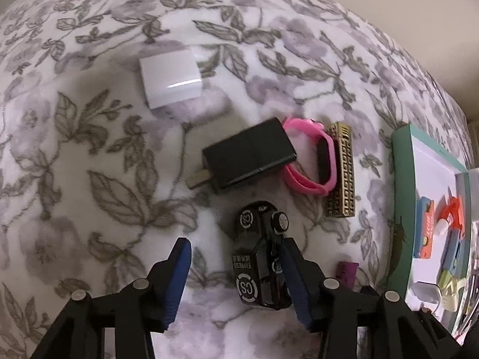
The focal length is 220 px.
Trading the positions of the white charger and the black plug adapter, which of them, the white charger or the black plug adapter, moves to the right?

the white charger

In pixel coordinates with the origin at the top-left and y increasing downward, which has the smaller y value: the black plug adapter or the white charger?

the white charger

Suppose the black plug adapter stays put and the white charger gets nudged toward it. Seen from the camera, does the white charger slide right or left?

right

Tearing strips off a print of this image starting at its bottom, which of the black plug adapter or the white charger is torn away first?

the black plug adapter

